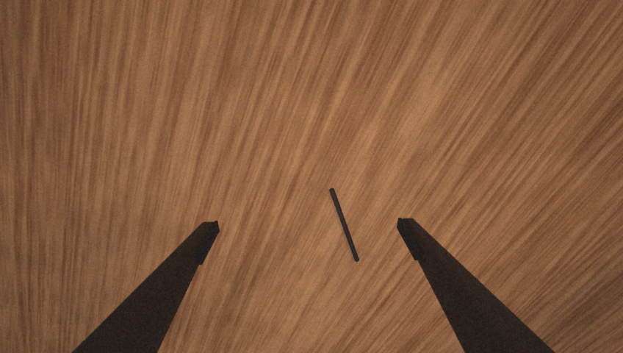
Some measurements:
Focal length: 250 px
The point at x=419, y=89 — depth, in centimeters? Answer in JSON.
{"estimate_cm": 17.9}
Tell me the distance from the camera to the point at x=4, y=259. Give it in centimeters. Answer in JSON.
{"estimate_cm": 23.9}
What's the depth of the point at x=253, y=311 in this frame, in centimeters? Answer in JSON.
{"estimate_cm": 26.5}
Calculate the distance from the point at x=253, y=311 to the point at x=320, y=2. Give it in centimeters. Answer in JSON.
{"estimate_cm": 28.0}
Is the point at x=214, y=279 nearer the camera than the point at x=320, y=2, or is it the reverse? Answer in JSON.
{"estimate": "point at x=320, y=2"}
Estimate the true distance between the point at x=306, y=107 and the point at x=419, y=89. Give it in centimeters. Answer in JSON.
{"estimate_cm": 8.1}
Say the depth of the point at x=596, y=10. Give it in centimeters. Answer in JSON.
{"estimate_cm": 16.0}
The point at x=214, y=279 is how far from the point at x=4, y=259, in centimeters? Answer in JSON.
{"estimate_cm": 19.6}
